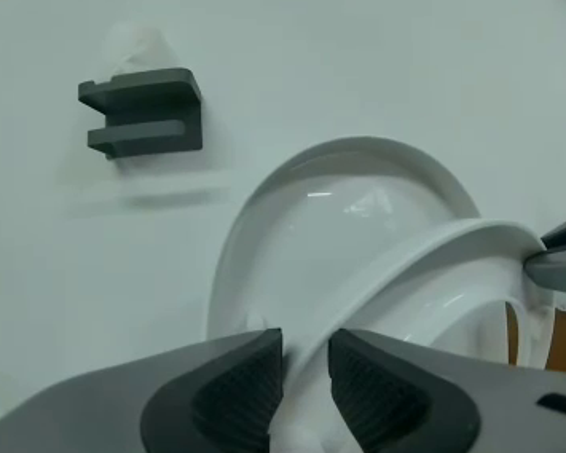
Question: Is the surface at (426, 141) nearer to the camera than the surface at (436, 220), or the other way round? Answer in a sentence.
Answer: The surface at (436, 220) sits closer.

Question: What is the direct line distance between the surface at (270, 326) and the surface at (412, 190)? Answer in a sentence.
Answer: They're about 21.9 centimeters apart.

Question: Say the depth of the surface at (351, 182). Answer in a sentence.
Answer: Its depth is about 24.7 centimeters.

Question: Which is closer to where the photo was taken from, the surface at (362, 37) or the surface at (270, 326)? Answer in a sentence.
Answer: It looks like the surface at (270, 326) is nearer.

Question: Is the surface at (385, 214) out past 13 centimeters from the camera?
Answer: yes

Question: Please determine how far apart the surface at (362, 37) and the surface at (436, 220) are. Answer in a sentence.
Answer: It comes to 39.1 centimeters.

Question: What distance separates the surface at (412, 190) from the camera? Answer in a sentence.
Answer: Its depth is about 25.9 centimeters.

